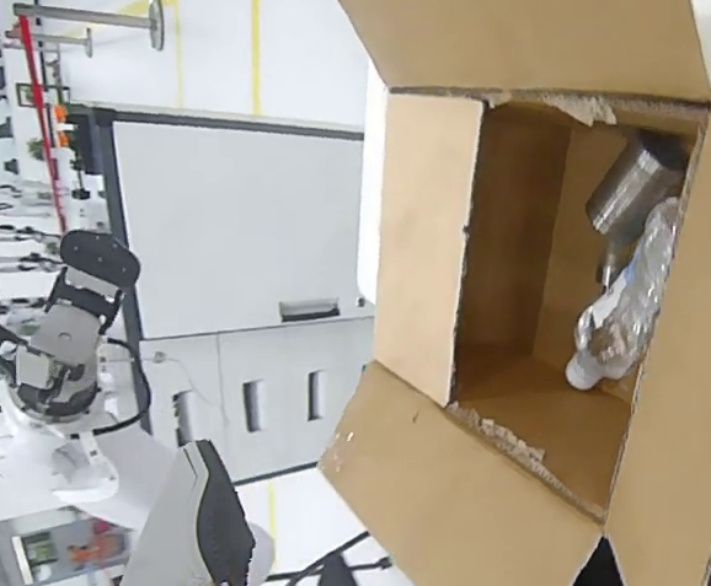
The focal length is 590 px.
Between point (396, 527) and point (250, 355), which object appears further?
point (250, 355)

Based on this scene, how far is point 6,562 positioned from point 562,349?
5902mm

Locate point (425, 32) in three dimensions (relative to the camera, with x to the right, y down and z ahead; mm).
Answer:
(44, -164, 403)

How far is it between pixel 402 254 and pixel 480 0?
0.227 meters

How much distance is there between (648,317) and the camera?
426mm

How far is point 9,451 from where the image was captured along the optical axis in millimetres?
602

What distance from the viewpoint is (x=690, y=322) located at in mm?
255

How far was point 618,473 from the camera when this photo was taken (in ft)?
1.003

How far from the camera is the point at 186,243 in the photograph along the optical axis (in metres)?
1.144

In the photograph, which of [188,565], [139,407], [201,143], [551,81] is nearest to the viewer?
[188,565]

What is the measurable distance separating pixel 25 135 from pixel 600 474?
5682 millimetres

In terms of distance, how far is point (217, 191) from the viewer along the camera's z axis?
1.143 meters

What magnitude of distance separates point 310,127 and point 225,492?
111.4 centimetres

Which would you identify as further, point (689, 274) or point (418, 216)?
point (418, 216)

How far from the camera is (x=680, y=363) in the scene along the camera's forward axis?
26.0 centimetres

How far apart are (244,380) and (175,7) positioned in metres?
3.108

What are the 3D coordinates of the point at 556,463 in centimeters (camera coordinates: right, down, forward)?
(12.9, 11.8, 36.4)

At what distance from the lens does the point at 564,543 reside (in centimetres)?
32.8

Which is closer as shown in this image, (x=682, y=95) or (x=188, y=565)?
(x=188, y=565)

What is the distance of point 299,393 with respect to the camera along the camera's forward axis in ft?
4.371

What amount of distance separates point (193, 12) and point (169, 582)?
3.762 meters

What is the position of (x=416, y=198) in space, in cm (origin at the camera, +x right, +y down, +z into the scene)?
(4.7, -6.8, 48.9)

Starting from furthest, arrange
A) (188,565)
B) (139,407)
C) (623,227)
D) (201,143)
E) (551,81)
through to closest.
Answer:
(201,143) > (139,407) > (623,227) > (551,81) > (188,565)
